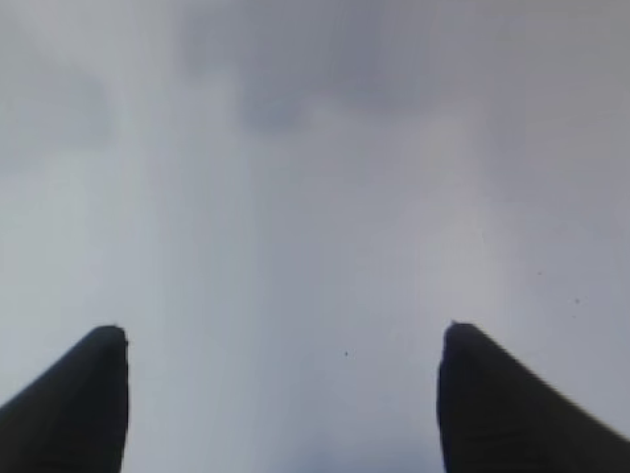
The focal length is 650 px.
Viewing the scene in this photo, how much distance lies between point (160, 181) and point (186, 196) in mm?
12

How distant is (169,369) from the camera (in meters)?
0.259

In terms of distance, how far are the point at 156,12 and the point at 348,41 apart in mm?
75

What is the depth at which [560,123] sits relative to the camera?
0.280 metres

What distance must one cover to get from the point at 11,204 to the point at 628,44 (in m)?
0.258

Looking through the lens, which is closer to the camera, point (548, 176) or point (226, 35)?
point (226, 35)

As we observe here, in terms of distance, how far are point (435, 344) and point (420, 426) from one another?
36mm

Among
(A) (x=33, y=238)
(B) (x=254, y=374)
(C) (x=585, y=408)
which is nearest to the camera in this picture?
(A) (x=33, y=238)

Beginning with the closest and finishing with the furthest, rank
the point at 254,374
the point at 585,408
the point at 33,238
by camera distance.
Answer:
the point at 33,238 < the point at 254,374 < the point at 585,408

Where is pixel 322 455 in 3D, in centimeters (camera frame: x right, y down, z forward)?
(0.3, 9.1, 27.9)

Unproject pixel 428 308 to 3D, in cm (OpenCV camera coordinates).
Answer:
(4.8, 3.0, 28.0)

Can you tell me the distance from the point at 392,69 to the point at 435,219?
65 mm

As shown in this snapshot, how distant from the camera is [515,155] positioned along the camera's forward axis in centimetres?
27.8

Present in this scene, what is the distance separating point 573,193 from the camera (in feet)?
0.941

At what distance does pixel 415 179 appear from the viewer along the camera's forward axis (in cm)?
27.0

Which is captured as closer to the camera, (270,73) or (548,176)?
(270,73)

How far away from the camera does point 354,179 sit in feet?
0.867

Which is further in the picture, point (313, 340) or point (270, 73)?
point (313, 340)

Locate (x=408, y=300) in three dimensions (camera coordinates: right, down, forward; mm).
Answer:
(39, 27, 277)

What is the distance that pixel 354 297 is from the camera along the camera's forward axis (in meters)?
0.272

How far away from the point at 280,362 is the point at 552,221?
0.130 meters

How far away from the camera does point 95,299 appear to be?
24.9 centimetres

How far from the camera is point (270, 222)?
259 millimetres
